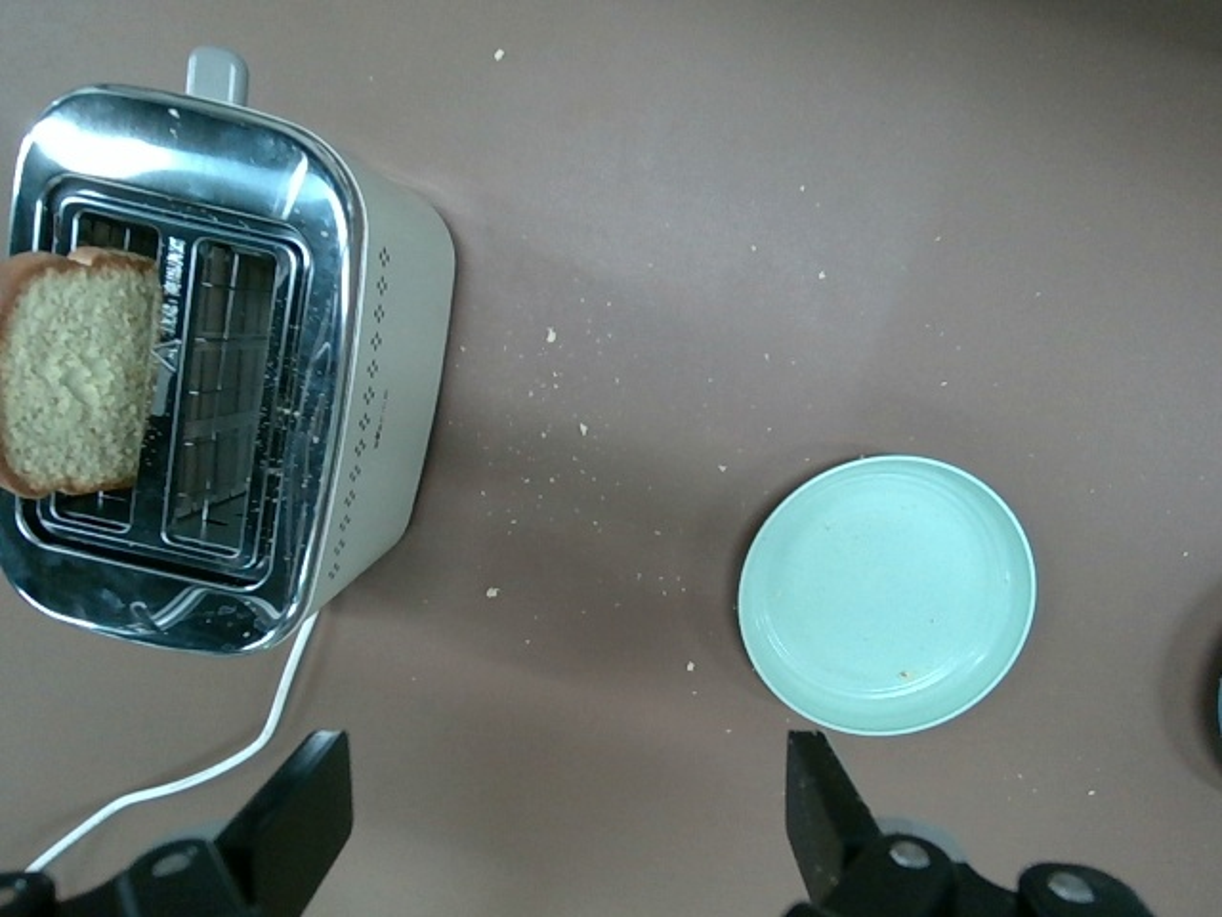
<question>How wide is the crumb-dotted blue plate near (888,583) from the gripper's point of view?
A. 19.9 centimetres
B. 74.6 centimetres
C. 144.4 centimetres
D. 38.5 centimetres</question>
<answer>A</answer>
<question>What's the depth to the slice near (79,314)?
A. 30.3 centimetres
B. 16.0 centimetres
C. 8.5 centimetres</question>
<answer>A</answer>
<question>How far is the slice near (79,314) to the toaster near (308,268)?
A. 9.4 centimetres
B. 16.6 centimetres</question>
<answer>A</answer>
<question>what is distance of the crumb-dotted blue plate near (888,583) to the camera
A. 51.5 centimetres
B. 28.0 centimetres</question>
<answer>A</answer>
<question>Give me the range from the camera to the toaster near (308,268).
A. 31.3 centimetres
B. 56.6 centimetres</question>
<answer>A</answer>
